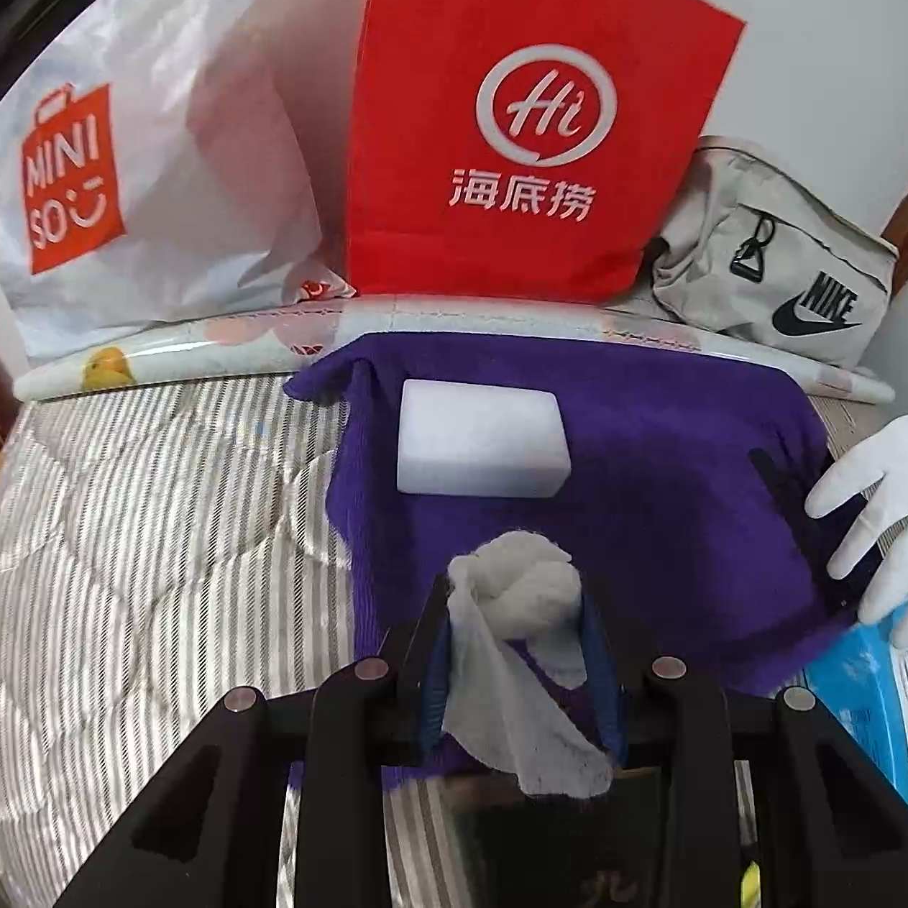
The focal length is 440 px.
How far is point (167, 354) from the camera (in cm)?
19.2
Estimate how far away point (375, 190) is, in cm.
22.6
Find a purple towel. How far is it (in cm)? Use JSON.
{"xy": [666, 517], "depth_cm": 24.6}
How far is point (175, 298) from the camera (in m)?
0.181
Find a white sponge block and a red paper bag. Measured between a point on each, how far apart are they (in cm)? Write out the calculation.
White sponge block: at (466, 438), depth: about 20.2 cm
Red paper bag: at (530, 117), depth: about 20.0 cm
Gap across the image: about 19.9 cm
Depth gap = 20.2 - 20.0 = 0.2 cm
Straight-line distance = sqrt(gap across the image^2 + depth gap^2) = sqrt(19.9^2 + 0.2^2) = 19.9 cm
